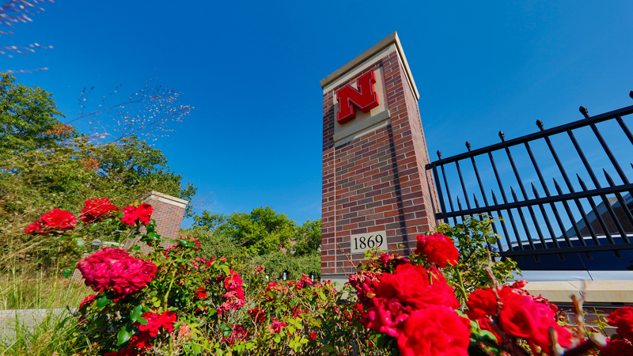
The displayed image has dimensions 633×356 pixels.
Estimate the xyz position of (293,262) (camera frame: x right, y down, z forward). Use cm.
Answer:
(-112, 420, 1091)

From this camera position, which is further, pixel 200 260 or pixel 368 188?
pixel 368 188

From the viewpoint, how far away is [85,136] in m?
3.31

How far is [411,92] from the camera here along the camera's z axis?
4.47 m

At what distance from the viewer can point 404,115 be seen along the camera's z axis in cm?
353

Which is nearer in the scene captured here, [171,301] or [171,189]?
[171,301]

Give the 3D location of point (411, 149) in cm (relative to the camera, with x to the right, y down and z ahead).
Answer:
(143, -42, 329)

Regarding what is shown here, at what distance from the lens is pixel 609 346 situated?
78 cm

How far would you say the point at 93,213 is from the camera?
69.8 inches

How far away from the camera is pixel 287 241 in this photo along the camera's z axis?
26.4m

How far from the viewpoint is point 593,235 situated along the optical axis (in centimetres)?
229

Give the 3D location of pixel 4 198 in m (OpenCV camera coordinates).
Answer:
(-4.25, 0.27, 2.98)

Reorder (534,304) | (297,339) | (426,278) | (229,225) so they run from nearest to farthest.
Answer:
(534,304) < (426,278) < (297,339) < (229,225)

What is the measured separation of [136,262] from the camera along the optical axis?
1.39m

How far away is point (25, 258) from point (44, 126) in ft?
67.4

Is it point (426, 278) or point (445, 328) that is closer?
point (445, 328)

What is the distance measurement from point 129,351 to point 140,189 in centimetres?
1390

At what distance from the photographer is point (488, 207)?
2920 millimetres

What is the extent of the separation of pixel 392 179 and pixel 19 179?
5.61 meters

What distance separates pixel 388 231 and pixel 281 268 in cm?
826

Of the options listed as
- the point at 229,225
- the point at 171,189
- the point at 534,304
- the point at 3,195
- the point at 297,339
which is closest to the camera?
the point at 534,304

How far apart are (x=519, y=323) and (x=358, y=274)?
0.81m

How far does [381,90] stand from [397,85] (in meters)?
0.30
